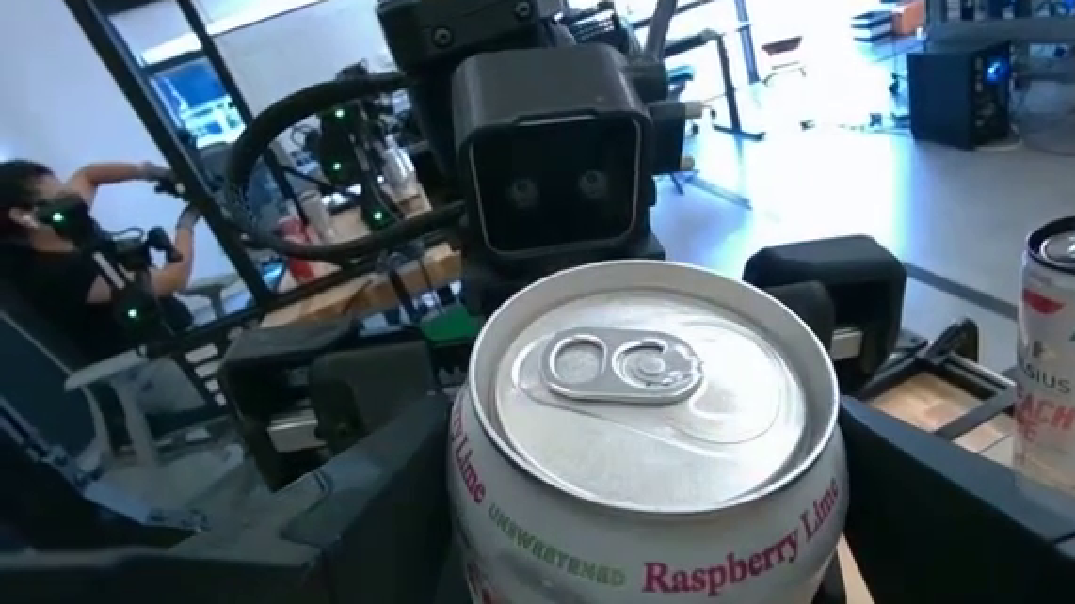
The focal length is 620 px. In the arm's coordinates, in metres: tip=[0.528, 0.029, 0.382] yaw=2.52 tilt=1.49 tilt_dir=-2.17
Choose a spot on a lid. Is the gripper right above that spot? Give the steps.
Lid: at (654, 397)
Going straight down, the gripper lands at: (658, 431)
Error right in the picture ≈ 0.004 m
Error up in the picture ≈ -0.018 m (as if seen from straight overhead; perspective puts the point's pixel above the landing spot)
Picture right, in the arm's axes = (cos(yaw), sin(yaw)) = (cos(2.52), sin(2.52)) = (-0.813, 0.582)
Picture up, in the arm's axes = (-sin(yaw), cos(yaw)) = (-0.582, -0.813)
Move = error right * picture right + error up * picture up = 0.004 * (-0.813, 0.582) + (-0.018) * (-0.582, -0.813) = (0.007, 0.017) m
Target = tip + move = (0.528, 0.029) + (0.007, 0.017) = (0.535, 0.046) m
Distance to move = sqrt(0.007^2 + 0.017^2) = 0.018 m
Lined up (within 0.02 m)? 0.018 < 0.02, so yes
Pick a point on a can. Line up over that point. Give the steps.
Can: at (646, 450)
Going straight down, the gripper lands at: (658, 431)
Error right in the picture ≈ 0.001 m
Error up in the picture ≈ -0.025 m
Picture right, in the arm's axes = (cos(yaw), sin(yaw)) = (cos(2.52), sin(2.52)) = (-0.813, 0.582)
Picture up, in the arm's axes = (-sin(yaw), cos(yaw)) = (-0.582, -0.813)
Move = error right * picture right + error up * picture up = 0.001 * (-0.813, 0.582) + (-0.025) * (-0.582, -0.813) = (0.014, 0.021) m
Target = tip + move = (0.528, 0.029) + (0.014, 0.021) = (0.542, 0.050) m
Distance to move = sqrt(0.014^2 + 0.021^2) = 0.025 m
Lined up before the move (within 0.02 m)? 0.025 >= 0.02, so no
